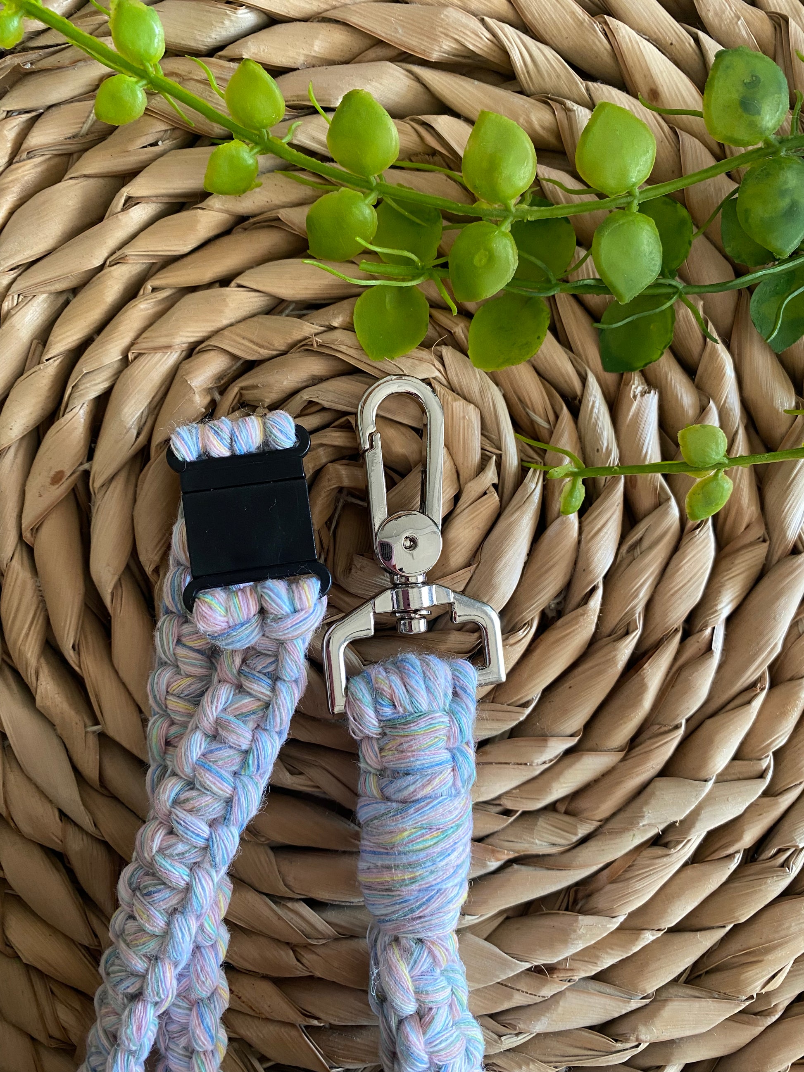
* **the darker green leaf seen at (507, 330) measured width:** 1.3 centimetres.
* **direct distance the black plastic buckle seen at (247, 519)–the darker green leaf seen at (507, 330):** 4.6 centimetres.
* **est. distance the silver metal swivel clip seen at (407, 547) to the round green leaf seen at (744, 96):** 7.6 centimetres.
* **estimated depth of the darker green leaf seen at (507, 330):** 19.8 centimetres.
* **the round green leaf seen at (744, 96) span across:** 1.1 centimetres.
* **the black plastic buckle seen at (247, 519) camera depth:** 19.6 centimetres.
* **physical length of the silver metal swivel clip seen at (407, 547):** 5.0 centimetres.
